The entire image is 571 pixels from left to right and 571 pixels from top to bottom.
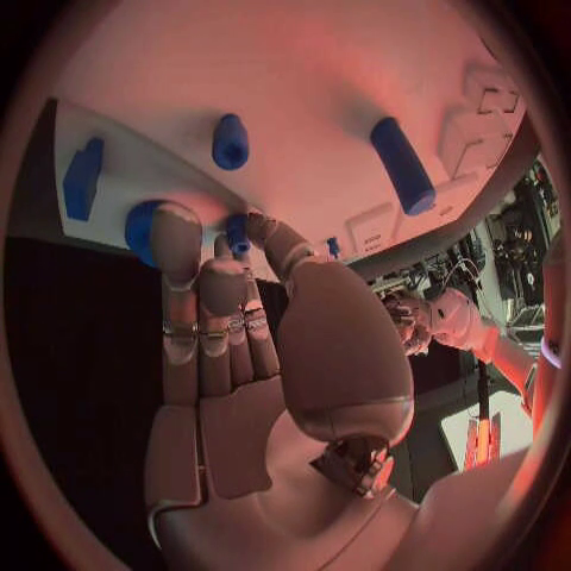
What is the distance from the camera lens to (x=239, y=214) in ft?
0.374

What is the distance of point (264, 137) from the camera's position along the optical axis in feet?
0.188

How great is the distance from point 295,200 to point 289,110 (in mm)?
62

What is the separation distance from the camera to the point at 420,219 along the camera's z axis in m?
0.161

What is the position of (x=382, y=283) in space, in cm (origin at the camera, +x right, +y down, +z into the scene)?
(99.3, -0.8, 139.9)

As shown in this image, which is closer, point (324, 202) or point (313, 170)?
point (313, 170)

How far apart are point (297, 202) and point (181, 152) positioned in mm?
82

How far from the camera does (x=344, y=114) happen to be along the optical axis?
0.164 ft

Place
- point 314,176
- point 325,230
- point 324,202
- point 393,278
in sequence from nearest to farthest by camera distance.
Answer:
point 314,176 → point 324,202 → point 325,230 → point 393,278

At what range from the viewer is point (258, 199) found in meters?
0.097

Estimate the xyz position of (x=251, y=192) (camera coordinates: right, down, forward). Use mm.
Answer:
(-18, -44, 88)

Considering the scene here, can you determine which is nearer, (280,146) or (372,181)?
(280,146)

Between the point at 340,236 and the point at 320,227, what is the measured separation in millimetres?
42

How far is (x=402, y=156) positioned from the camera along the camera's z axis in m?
0.047

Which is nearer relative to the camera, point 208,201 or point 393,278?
point 208,201

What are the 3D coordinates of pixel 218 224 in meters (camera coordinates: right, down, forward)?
(-0.052, -0.039, 0.120)

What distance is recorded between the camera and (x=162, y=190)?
2.93 inches

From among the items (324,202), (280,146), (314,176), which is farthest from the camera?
(324,202)

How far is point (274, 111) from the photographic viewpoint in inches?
1.86

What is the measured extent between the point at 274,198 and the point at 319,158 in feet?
0.124

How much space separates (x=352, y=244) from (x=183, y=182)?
8.51 inches

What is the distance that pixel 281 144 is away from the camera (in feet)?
0.205

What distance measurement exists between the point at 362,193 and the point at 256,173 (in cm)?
8.6
